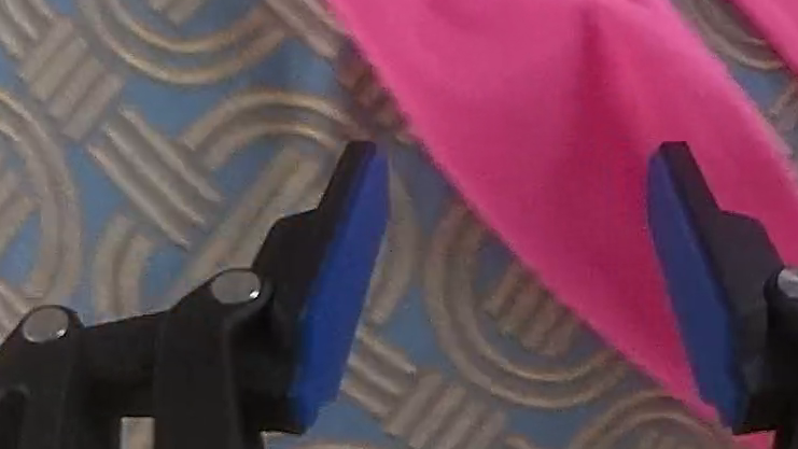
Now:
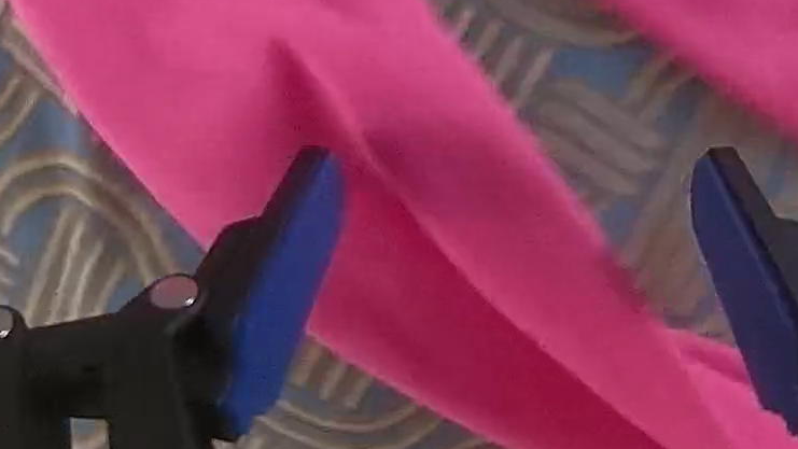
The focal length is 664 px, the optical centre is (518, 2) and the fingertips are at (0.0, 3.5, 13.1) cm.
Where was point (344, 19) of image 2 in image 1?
[635, 11]
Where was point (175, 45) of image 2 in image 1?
[460, 10]
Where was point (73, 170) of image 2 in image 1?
[315, 111]
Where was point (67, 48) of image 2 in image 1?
out of view
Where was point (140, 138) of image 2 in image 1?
[423, 88]
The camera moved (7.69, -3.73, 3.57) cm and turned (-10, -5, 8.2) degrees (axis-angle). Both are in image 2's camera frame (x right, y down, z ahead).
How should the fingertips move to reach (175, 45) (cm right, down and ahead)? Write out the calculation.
Same point in image 1: (460, 10)
Lens distortion: too large to triangulate
Depth by eye: about 13.9 cm
Right of the camera: about -8.0 cm
Down from the camera: about 1.0 cm
From the fingertips = (right, down, depth) - fingertips = (-8.0, 1.0, 13.9) - (0.0, 3.5, 13.1) = (-8.0, -2.5, 0.8) cm
If I closed now, would that point be between the fingertips? no
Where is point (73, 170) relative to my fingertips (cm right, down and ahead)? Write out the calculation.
Same point in image 1: (315, 111)
Lens distortion: too large to triangulate
Depth by eye: about 13.9 cm
Right of the camera: about -11.5 cm
Down from the camera: about 4.3 cm
From the fingertips = (right, down, depth) - fingertips = (-11.5, 4.3, 13.9) - (0.0, 3.5, 13.1) = (-11.5, 0.8, 0.8) cm
If I closed now, would that point be between the fingertips? no
